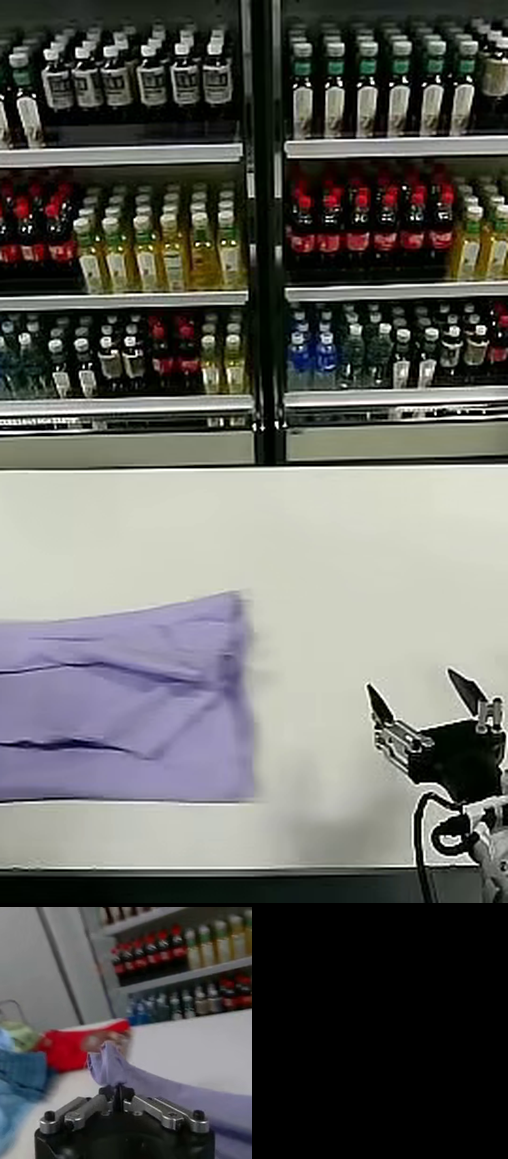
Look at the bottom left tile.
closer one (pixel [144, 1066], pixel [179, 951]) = pixel [144, 1066]
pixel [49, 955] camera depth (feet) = 7
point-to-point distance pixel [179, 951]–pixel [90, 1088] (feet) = 3
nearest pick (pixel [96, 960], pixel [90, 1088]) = pixel [90, 1088]
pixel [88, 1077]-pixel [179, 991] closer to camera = pixel [88, 1077]
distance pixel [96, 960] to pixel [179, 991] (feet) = 2
